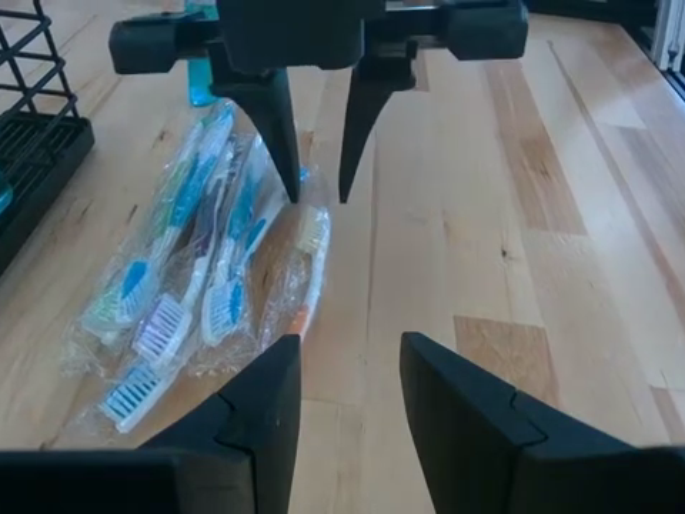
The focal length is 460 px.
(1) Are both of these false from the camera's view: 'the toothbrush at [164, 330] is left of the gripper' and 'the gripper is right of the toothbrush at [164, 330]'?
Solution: no
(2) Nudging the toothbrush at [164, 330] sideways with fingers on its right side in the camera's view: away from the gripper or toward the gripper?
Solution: away from the gripper
